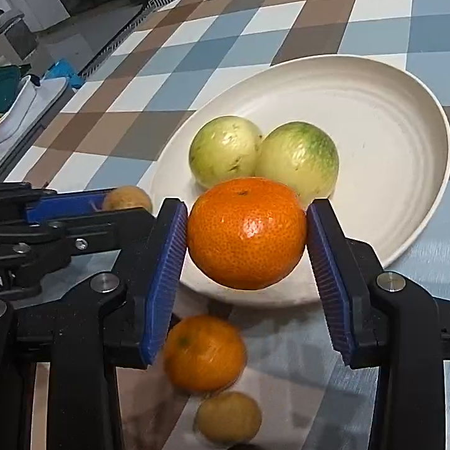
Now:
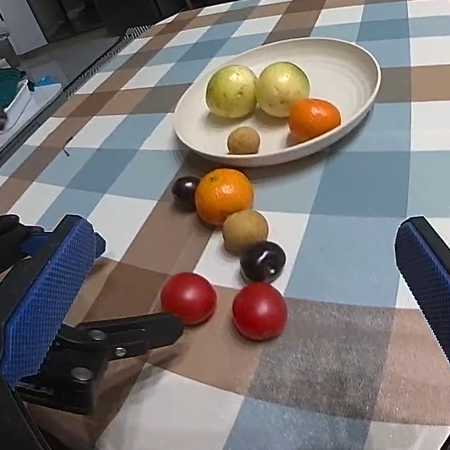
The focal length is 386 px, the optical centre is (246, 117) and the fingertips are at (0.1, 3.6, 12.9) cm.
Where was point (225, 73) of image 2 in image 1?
[214, 133]
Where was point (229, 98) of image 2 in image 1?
[218, 175]
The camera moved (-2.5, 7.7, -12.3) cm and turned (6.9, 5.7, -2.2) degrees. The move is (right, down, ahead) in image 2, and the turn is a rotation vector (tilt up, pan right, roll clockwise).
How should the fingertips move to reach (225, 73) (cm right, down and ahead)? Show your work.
In image 1: (214, 133)
Lens distortion: small
Without the rotation = (214, 133) rotated by (-6.9, -5.7, 2.2) degrees = (173, 179)
Shift in y = 179 − 73 = 106 px
Pixels from centre = 179 − 117 = 62 px
Depth = (focal length × move down − pixels from centre × move ahead) ÷ shift = (386 × 7.7 − 62 × (-12.3)) ÷ 106 = (2972.2 − (-762.6)) ÷ 106 = 3734.8 ÷ 106 = 35.2 cm
Right of the camera = (x − centre x) × depth ÷ focal length = (225 − 246) × 35.2 ÷ 386 = -1.9 cm
Down from the camera = (y − centre y) × depth ÷ focal length = (73 − 117) × 35.2 ÷ 386 = -4.0 cm
Offset = (right, down, depth) − fingertips = (-1.9, -4.0, 35.2) − (0.1, 3.6, 12.9) = (-2.0, -7.6, 22.3) cm
Is that point where the fingertips would close? no
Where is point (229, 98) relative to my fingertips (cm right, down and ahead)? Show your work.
In image 1: (218, 175)
Lens distortion: small
Without the rotation = (218, 175) rotated by (-6.9, -5.7, 2.2) degrees = (174, 223)
Shift in y = 223 − 98 = 125 px
Pixels from centre = 223 − 117 = 106 px
Depth = (focal length × move down − pixels from centre × move ahead) ÷ shift = (386 × 7.7 − 106 × (-12.3)) ÷ 125 = (2972.2 − (-1303.8)) ÷ 125 = 4276 ÷ 125 = 34.2 cm
Right of the camera = (x − centre x) × depth ÷ focal length = (229 − 246) × 34.2 ÷ 386 = -1.5 cm
Down from the camera = (y − centre y) × depth ÷ focal length = (98 − 117) × 34.2 ÷ 386 = -1.7 cm
Offset = (right, down, depth) − fingertips = (-1.5, -1.7, 34.2) − (0.1, 3.6, 12.9) = (-1.6, -5.3, 21.3) cm
Is that point where the fingertips would close? no
